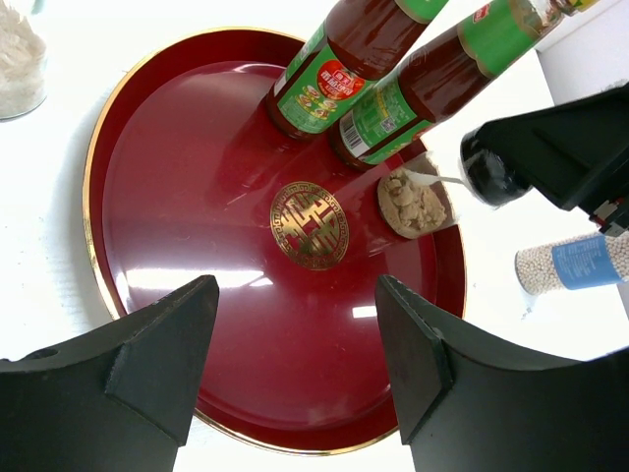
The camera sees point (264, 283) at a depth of 25.3 centimetres.
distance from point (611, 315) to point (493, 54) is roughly 51.7 centimetres
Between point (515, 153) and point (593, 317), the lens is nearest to point (515, 153).
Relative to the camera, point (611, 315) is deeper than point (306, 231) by 26.6 centimetres.
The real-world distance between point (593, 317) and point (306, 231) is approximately 46.7 centimetres.
